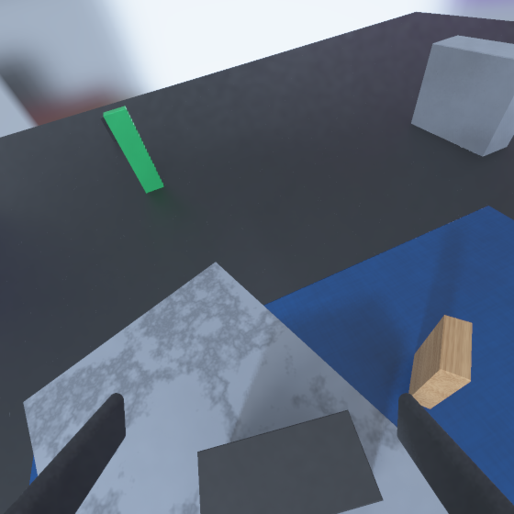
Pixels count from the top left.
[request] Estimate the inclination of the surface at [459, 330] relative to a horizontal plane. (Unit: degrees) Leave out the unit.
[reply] 0
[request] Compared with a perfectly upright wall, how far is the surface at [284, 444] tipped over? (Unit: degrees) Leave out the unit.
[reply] 90
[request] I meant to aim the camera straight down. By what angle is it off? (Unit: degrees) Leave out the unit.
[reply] 42
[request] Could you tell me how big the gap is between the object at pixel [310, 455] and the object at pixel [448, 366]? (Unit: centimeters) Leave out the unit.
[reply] 7.8
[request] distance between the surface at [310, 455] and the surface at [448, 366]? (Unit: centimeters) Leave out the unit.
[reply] 12.9
